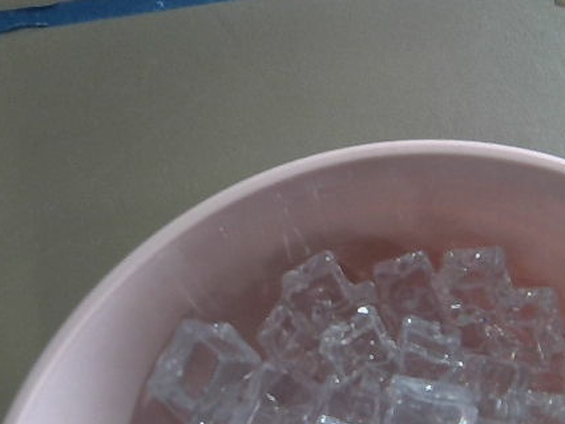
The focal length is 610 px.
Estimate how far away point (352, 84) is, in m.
0.246
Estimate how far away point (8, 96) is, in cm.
24.5
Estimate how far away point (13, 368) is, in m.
0.231
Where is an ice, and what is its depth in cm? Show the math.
Position in the image: (205, 358)
Edges: (158, 399), (234, 329)
Span in pixels = √((234 - 158)² + (399 - 329)²) = 103 px
Actual span ≈ 3.1 cm
Depth = focal length · actual span / span in pixels = 610 · 3.1 / 103 = 18.4 cm
